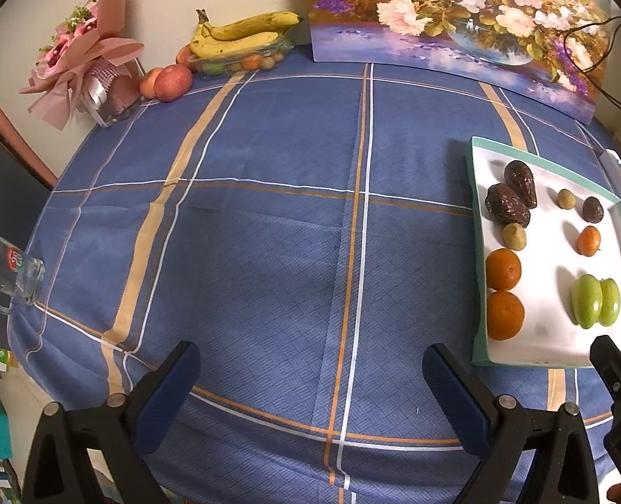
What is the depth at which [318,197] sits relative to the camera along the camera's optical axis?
0.249m

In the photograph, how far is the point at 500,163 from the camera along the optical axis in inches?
9.40

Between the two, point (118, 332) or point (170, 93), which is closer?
point (118, 332)

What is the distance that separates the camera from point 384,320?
194mm

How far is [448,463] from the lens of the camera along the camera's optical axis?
13.4 cm

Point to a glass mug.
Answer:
(12, 270)

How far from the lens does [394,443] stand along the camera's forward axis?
0.495 ft

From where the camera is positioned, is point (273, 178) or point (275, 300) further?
point (273, 178)

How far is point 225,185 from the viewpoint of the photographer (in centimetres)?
27.1

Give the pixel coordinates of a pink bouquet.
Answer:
(85,67)

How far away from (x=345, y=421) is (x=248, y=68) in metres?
0.518

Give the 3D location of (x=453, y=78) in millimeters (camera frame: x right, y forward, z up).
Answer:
(233, 324, 287)

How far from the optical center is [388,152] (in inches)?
10.38

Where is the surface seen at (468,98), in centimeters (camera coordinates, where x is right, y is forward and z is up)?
(23.2, 29.6, 22.9)

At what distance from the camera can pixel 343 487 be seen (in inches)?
5.00

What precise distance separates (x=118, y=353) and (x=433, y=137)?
400 mm

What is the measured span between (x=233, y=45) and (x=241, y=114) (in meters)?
0.167

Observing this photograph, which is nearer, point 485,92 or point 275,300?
point 275,300

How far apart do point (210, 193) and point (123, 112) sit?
0.392 m
